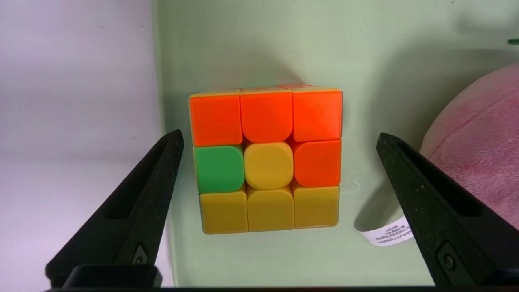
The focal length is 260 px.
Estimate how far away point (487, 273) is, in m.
0.062
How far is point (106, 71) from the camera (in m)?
0.143
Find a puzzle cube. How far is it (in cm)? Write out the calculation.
Position in the image: (268, 164)
Edge pixels: (244, 167), (293, 164)
Size in pixels = sqrt((293 - 244)**2 + (167 - 164)**2) = 49 px
Physical size ~ 1.9 cm
Distance from the camera = focal length * physical size / size in pixels = 260 * 1.9 / 49 = 10.1 cm
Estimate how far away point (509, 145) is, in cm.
9.5
